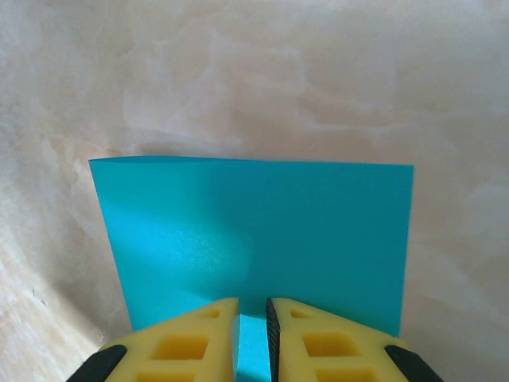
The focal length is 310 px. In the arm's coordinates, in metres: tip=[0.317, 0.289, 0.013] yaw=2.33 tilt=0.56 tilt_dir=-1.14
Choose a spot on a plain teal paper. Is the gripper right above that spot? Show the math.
Plain teal paper: pixel (203, 230)
Spot straight below the gripper: (257, 311)
Error right in the image: about -0.018 m
Error up in the image: about 0.022 m
Image right, in the arm's axes = (cos(yaw), sin(yaw)) = (cos(2.33), sin(2.33)) = (-0.688, 0.725)
Image up, in the arm's axes = (-sin(yaw), cos(yaw)) = (-0.725, -0.688)
Move = error right * image right + error up * image up = -0.018 * (-0.688, 0.725) + 0.022 * (-0.725, -0.688) = (-0.004, -0.028) m
New position = tip + move = (0.317, 0.289) + (-0.004, -0.028) = (0.313, 0.261) m
Length of the move = sqrt((-0.004)^2 + (-0.028)^2) = 0.028 m
Lined up (within 0.02 m)? 0.028 >= 0.02, so no
